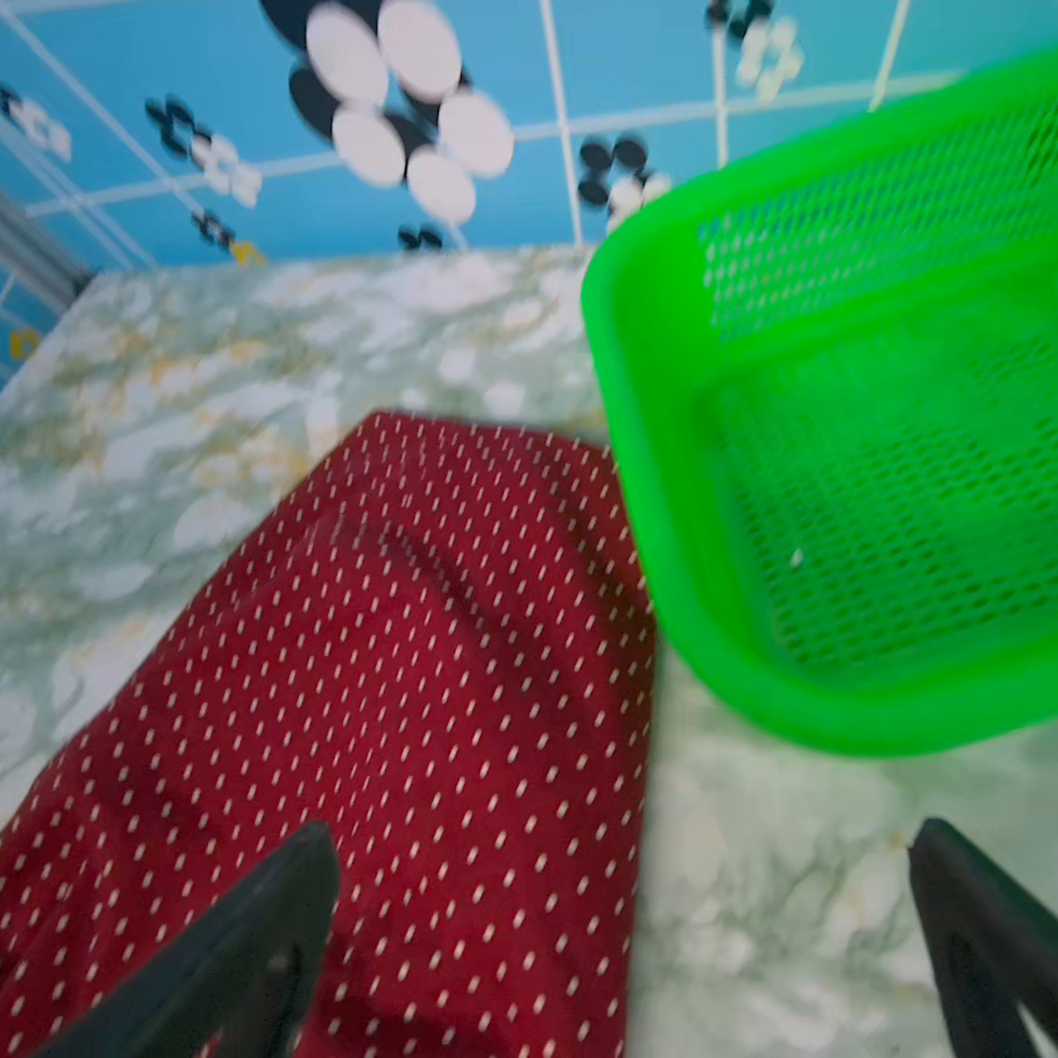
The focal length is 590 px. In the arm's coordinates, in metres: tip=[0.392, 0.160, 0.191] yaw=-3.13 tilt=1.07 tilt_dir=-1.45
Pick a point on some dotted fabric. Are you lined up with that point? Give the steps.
Dotted fabric: pixel (395, 681)
Spot straight below the gripper: (689, 911)
Offset right in the picture ≈ -0.144 m
Offset up in the picture ≈ 0.095 m
Picture right, in the arm's axes = (cos(yaw), sin(yaw)) = (cos(-3.13), sin(-3.13)) = (-1.000, -0.012)
Picture up, in the arm's axes = (-sin(yaw), cos(yaw)) = (0.012, -1.000)
Move = offset right × picture right + offset up × picture up = -0.144 × (-1.000, -0.012) + 0.095 × (0.012, -1.000) = (0.145, -0.093) m
Goal = tip + move = (0.392, 0.160) + (0.145, -0.093) = (0.537, 0.067) m
Distance to move = √(0.145² + (-0.093)²) = 0.172 m
Lined up (within 0.02 m)? 0.172 ≥ 0.02, so no
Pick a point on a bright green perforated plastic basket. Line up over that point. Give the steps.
Bright green perforated plastic basket: pixel (1007, 350)
Spot straight below the gripper: (689, 911)
Offset right in the picture ≈ 0.201 m
Offset up in the picture ≈ 0.254 m
Picture right, in the arm's axes = (cos(yaw), sin(yaw)) = (cos(-3.13), sin(-3.13)) = (-1.000, -0.012)
Picture up, in the arm's axes = (-sin(yaw), cos(yaw)) = (0.012, -1.000)
Move = offset right × picture right + offset up × picture up = 0.201 × (-1.000, -0.012) + 0.254 × (0.012, -1.000) = (-0.198, -0.256) m
Goal = tip + move = (0.392, 0.160) + (-0.198, -0.256) = (0.194, -0.096) m
Distance to move = √((-0.198)² + (-0.256)²) = 0.324 m
Already lined up (within 0.02 m)? 0.324 ≥ 0.02, so no
